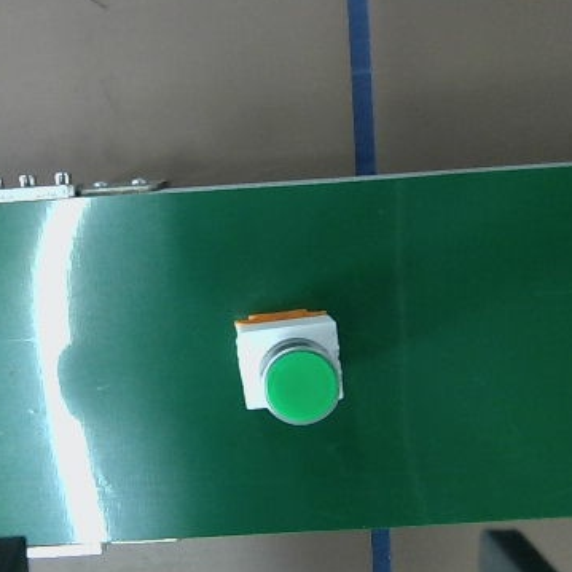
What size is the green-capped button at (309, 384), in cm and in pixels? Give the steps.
Physical size ≈ 2.6 cm
Edges: (266, 394), (338, 379)
Apparent size = sqrt((338 - 266)^2 + (394 - 379)^2) = 74 px
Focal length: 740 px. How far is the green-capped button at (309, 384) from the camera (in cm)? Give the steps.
Distance = focal length * physical size / apparent size = 740 * 2.6 / 74 = 26.0 cm
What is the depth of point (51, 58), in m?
0.360
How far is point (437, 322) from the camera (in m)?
0.307
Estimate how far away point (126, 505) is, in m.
0.319
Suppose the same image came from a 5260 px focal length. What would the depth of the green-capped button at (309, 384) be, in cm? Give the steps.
Distance = focal length * physical size / apparent size = 5260 * 2.6 / 74 = 184.8 cm
